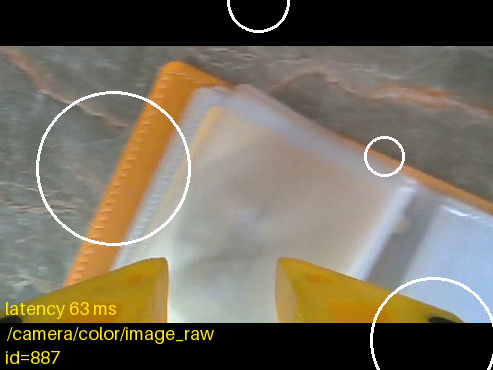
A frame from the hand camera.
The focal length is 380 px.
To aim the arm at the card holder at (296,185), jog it 2 cm right and 1 cm up.
